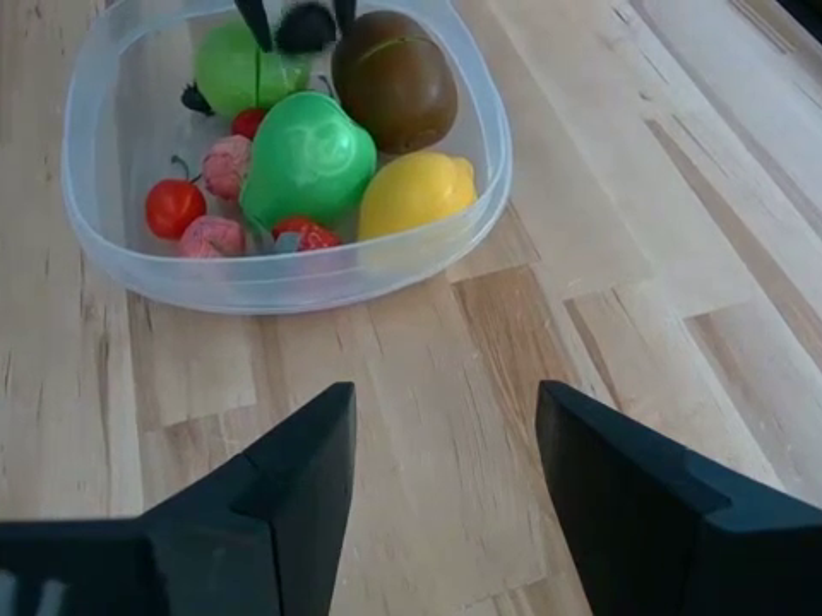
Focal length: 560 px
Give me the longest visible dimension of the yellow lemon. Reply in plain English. It comes to about 45 mm.
